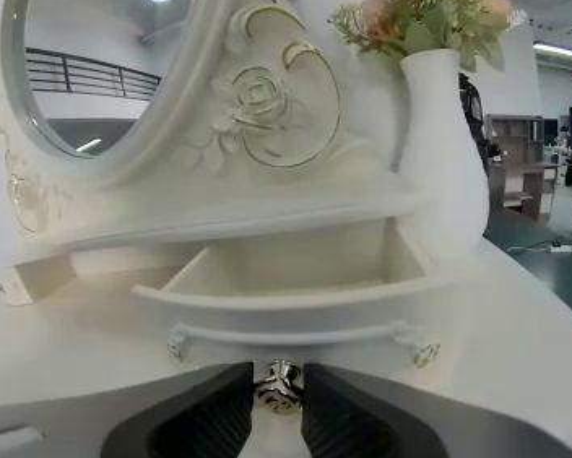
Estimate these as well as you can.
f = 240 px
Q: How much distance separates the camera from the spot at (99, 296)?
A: Around 28.5 cm.
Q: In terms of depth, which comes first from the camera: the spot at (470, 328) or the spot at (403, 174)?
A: The spot at (470, 328).
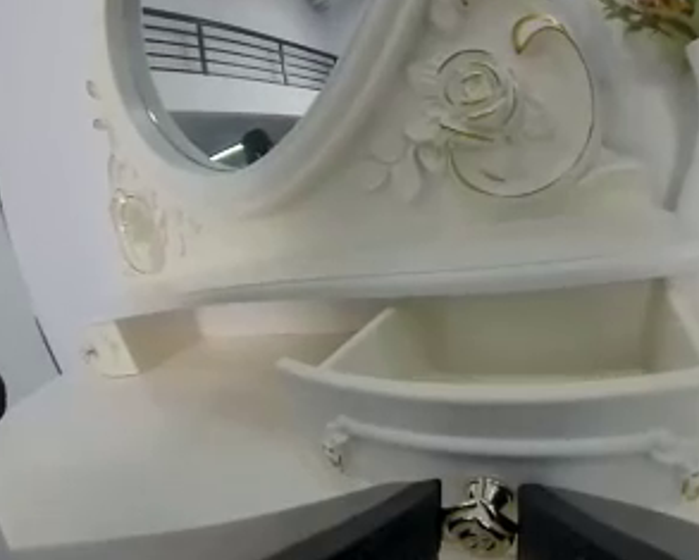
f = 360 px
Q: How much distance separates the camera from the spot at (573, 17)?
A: Around 19.1 cm.
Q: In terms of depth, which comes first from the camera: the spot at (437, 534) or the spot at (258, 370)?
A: The spot at (437, 534).
